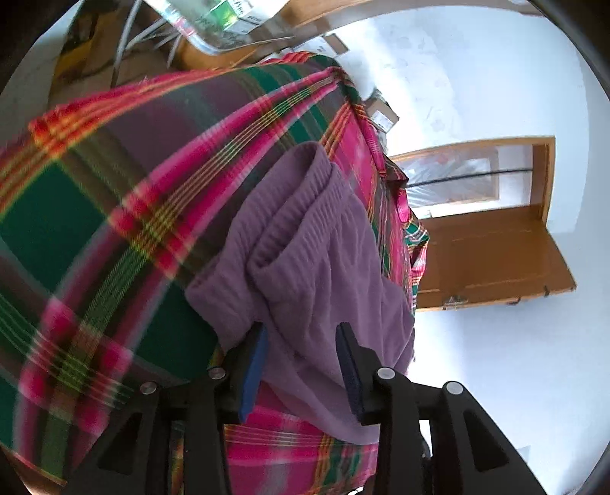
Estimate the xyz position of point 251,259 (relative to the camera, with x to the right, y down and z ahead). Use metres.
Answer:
(-0.026, -0.004, 0.116)

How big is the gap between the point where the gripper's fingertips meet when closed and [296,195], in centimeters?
7.8

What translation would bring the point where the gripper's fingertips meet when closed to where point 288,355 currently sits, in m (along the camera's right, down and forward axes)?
(-0.008, 0.017, 0.002)

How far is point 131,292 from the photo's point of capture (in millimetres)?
75

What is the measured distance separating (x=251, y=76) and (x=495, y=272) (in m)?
1.804

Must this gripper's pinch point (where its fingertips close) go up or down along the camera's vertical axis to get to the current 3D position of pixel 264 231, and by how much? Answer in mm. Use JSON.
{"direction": "up", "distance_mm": 54}

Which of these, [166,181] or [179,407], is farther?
[166,181]

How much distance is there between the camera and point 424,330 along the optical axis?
1584 mm

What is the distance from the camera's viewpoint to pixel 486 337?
1.255 metres

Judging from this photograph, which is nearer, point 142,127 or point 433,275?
point 142,127

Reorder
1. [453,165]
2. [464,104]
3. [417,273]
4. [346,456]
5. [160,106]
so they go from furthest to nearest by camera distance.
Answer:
1. [453,165]
2. [464,104]
3. [417,273]
4. [346,456]
5. [160,106]

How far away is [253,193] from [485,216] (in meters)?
2.321

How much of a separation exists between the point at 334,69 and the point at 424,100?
115.2cm

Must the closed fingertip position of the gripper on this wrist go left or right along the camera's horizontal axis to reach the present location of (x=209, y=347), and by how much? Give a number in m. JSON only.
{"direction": "left", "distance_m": 0.045}

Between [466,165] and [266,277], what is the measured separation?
83.82 inches

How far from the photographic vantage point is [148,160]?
8.2 cm

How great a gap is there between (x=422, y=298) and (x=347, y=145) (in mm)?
1431

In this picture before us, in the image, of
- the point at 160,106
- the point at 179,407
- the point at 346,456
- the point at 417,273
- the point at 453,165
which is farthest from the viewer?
the point at 453,165

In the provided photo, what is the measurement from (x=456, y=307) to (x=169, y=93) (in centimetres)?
166.3

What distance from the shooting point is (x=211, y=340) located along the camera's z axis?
0.105 meters

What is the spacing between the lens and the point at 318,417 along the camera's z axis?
146 millimetres

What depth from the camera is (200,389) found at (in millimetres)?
68

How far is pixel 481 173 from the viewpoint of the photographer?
1.464m

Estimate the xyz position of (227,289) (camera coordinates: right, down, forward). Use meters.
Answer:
(-0.034, 0.010, 0.103)

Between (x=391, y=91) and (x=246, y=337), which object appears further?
(x=391, y=91)

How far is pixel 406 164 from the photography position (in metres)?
1.674

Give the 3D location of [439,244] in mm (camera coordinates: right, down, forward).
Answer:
(1142, -193, 1720)
